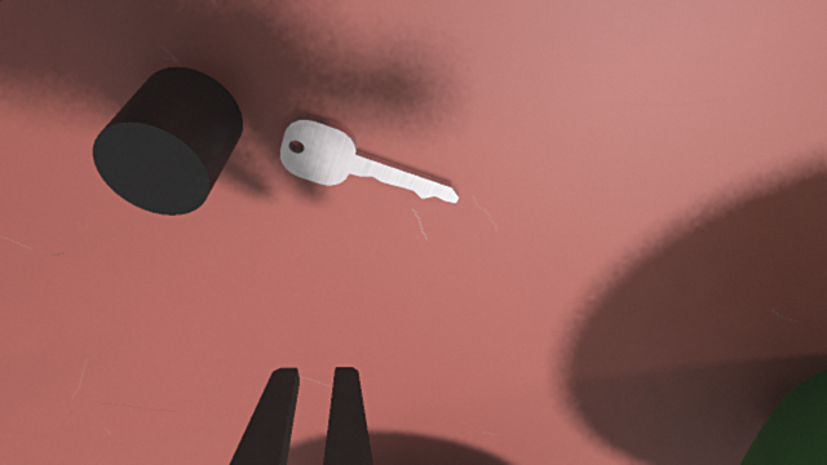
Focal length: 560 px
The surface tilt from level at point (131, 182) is 0 deg.
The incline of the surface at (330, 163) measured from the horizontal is 0 deg.
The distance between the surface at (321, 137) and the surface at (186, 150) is 3.3cm.
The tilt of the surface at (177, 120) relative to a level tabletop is 90 deg.
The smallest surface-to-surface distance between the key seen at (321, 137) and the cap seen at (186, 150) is 1.1cm.
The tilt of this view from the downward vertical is 43 deg.
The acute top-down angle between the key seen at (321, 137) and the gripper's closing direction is 20 deg.
